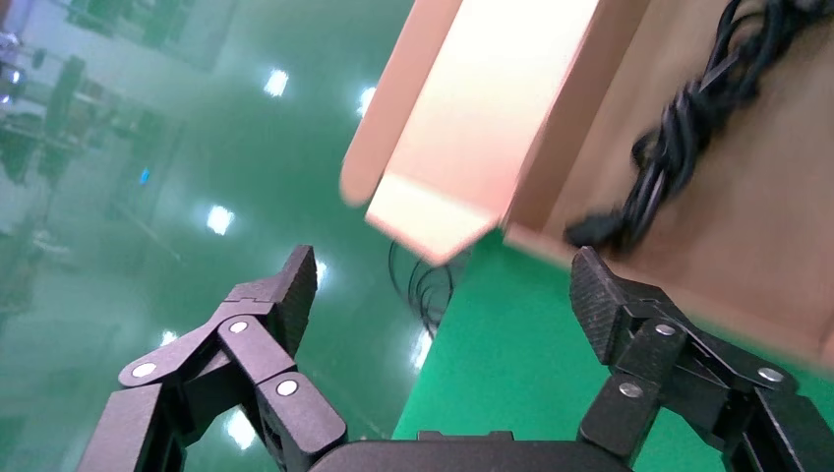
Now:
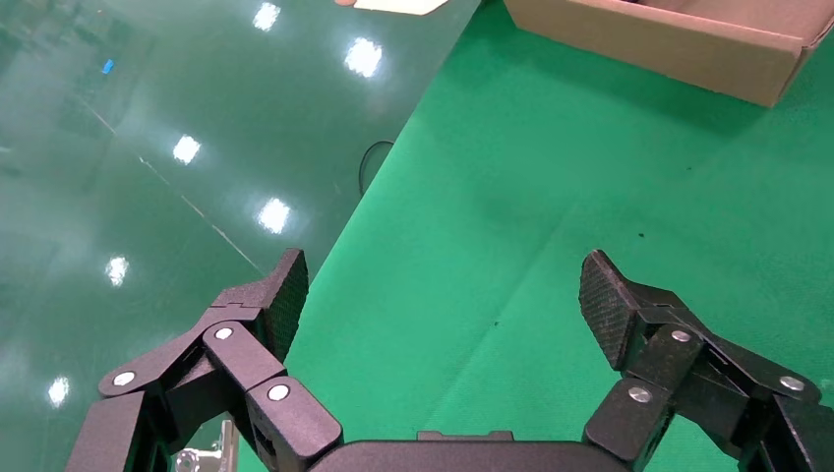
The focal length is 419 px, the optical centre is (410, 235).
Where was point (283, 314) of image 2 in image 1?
on the gripper
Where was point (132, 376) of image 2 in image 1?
on the gripper
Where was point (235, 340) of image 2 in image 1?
on the gripper
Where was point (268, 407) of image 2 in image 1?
on the gripper
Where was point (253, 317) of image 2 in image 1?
on the gripper
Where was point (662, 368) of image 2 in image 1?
on the gripper
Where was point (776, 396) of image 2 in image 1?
on the gripper
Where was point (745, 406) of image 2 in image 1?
on the gripper
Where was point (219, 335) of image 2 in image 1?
on the gripper
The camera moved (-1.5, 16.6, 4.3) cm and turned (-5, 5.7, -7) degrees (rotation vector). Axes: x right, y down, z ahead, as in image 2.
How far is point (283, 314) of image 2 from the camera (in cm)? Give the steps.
In image 1: it moves with the camera, so can't triangulate
Depth by eye ~ 13.0 cm
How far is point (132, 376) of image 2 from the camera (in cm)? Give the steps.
In image 1: it moves with the camera, so can't triangulate
Depth by eye ~ 9.2 cm
